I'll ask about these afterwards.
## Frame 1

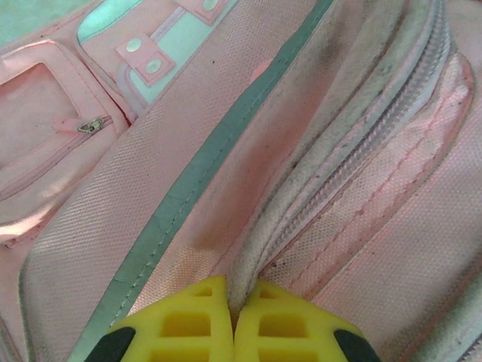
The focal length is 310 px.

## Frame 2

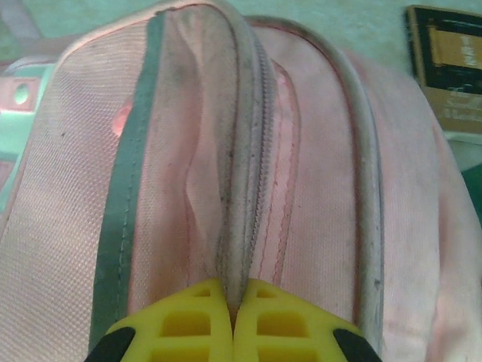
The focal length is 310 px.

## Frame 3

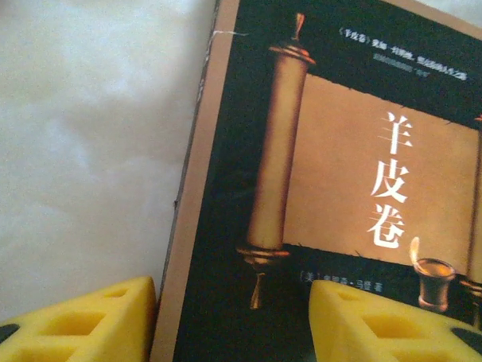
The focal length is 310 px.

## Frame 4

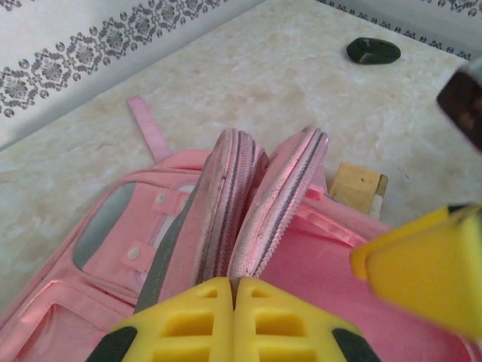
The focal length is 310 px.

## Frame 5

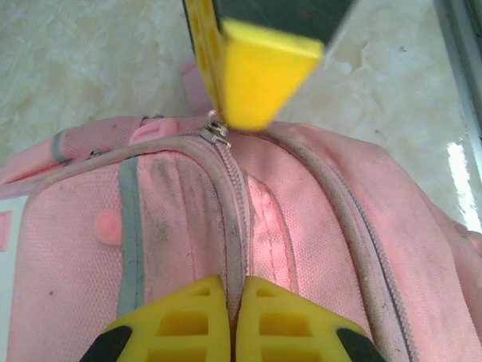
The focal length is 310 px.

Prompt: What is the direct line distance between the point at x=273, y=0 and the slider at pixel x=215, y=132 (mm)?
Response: 49 millimeters

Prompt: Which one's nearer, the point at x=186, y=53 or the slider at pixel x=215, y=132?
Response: the slider at pixel x=215, y=132

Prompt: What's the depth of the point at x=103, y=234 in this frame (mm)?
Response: 115 millimeters

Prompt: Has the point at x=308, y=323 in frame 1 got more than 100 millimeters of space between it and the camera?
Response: no

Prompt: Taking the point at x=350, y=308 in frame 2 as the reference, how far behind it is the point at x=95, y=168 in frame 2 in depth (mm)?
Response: 29 millimeters

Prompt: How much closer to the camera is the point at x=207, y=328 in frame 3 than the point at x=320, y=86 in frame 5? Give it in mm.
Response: 195 millimeters

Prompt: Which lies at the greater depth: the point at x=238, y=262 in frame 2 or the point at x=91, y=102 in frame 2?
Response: the point at x=91, y=102 in frame 2

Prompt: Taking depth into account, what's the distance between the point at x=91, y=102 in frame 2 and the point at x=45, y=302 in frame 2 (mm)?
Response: 87 millimeters

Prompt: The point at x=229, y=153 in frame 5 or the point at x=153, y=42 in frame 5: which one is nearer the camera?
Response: the point at x=229, y=153 in frame 5

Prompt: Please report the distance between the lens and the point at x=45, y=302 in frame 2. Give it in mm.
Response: 117 millimeters

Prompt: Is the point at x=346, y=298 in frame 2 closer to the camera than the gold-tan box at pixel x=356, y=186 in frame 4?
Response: yes

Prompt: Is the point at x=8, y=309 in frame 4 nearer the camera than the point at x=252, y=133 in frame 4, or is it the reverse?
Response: the point at x=8, y=309 in frame 4

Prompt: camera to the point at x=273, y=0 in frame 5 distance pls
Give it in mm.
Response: 88 millimeters

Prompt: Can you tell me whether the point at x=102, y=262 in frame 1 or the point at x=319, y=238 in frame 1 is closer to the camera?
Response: the point at x=319, y=238 in frame 1

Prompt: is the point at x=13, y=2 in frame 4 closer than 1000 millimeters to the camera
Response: yes

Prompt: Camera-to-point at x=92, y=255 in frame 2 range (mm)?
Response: 117 millimeters

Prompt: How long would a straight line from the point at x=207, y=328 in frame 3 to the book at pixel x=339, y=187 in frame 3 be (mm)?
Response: 60 millimeters

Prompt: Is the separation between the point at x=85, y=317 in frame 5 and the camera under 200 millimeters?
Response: yes

